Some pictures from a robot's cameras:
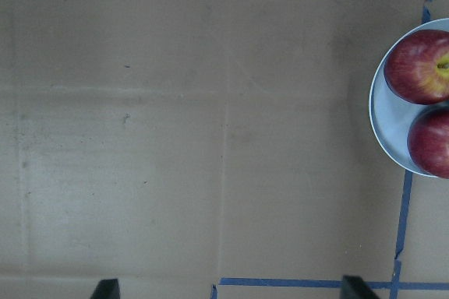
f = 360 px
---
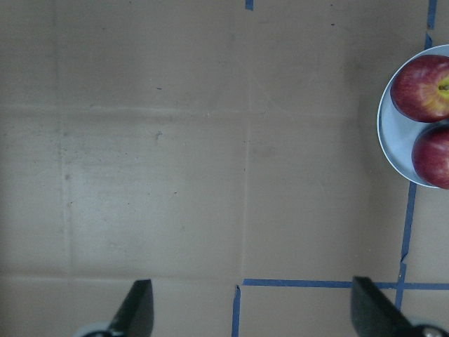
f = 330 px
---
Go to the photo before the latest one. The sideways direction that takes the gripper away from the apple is left.
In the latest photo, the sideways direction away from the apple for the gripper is left.
